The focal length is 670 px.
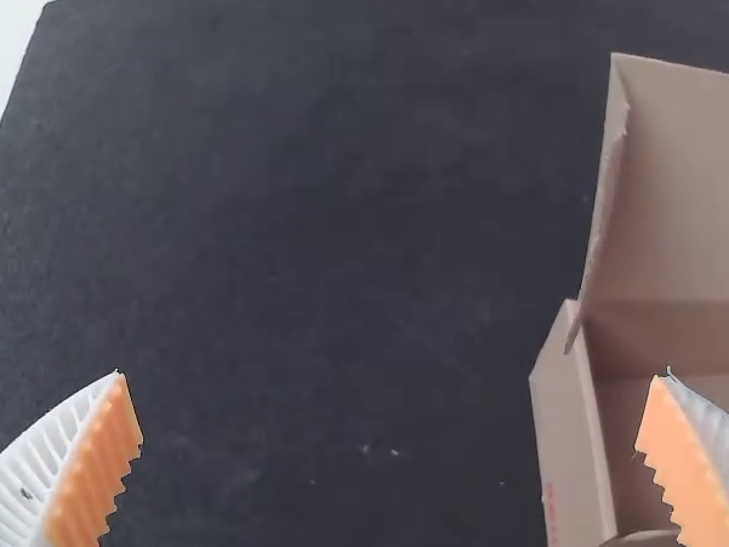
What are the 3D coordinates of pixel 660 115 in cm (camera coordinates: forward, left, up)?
(27.9, -13.8, 7.5)

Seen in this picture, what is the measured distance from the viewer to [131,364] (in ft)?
1.290

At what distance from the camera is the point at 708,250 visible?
0.309 m

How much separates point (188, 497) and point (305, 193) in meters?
0.235

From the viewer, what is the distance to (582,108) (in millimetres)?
555

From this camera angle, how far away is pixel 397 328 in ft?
1.360

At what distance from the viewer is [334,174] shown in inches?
19.41

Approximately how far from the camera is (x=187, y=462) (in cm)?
35.7

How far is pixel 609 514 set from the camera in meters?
0.252

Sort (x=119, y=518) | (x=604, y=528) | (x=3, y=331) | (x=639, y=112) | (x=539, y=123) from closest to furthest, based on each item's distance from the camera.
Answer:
(x=604, y=528) < (x=639, y=112) < (x=119, y=518) < (x=3, y=331) < (x=539, y=123)

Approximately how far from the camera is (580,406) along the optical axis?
0.295m

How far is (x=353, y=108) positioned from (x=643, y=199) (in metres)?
0.300

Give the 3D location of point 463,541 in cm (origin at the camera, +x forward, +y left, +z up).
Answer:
(33.3, -5.3, -14.5)

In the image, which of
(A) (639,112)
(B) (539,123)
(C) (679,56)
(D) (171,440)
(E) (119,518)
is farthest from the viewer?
(C) (679,56)

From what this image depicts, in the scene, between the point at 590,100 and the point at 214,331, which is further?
the point at 590,100

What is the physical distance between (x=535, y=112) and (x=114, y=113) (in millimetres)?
369

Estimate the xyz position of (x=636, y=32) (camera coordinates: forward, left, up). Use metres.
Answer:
(0.650, -0.301, 0.273)

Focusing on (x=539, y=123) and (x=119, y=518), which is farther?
(x=539, y=123)

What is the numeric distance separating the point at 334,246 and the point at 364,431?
5.31 inches

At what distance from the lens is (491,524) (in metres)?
0.339

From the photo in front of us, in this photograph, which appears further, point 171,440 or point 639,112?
point 171,440

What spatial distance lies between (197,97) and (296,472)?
34.3 cm

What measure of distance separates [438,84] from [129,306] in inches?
12.75
